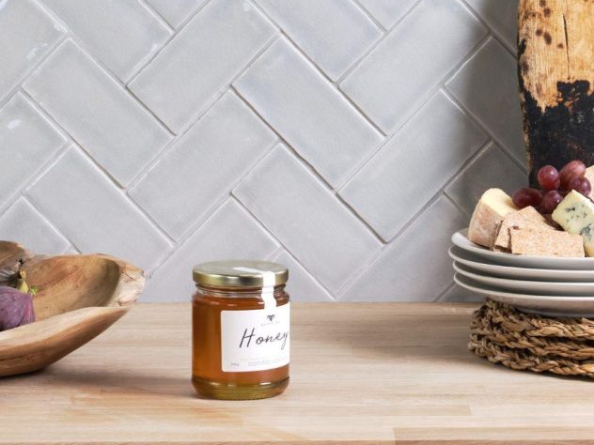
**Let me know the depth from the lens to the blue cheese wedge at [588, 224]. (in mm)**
approximately 971 millimeters

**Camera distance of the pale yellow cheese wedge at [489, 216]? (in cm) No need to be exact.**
approximately 101 centimeters

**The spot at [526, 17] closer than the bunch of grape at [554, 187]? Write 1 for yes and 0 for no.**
0

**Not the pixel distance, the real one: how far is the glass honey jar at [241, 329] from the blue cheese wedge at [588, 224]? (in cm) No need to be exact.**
approximately 27 centimeters

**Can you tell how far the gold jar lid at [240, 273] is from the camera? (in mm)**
approximately 903 millimeters

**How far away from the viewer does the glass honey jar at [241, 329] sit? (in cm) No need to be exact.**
approximately 90 centimeters

